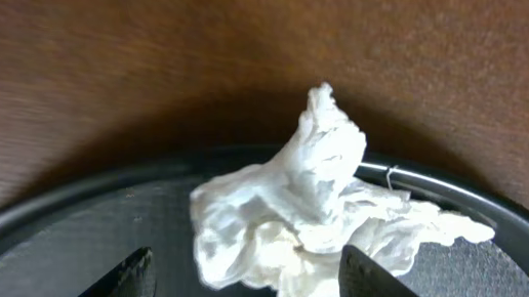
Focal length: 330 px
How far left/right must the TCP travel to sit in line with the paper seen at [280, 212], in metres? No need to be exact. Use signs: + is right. 0.01
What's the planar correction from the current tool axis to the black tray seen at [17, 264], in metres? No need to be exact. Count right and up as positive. [-0.09, -0.03]
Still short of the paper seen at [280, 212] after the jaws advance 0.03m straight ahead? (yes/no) no
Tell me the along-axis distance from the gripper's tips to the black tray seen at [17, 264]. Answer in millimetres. 26
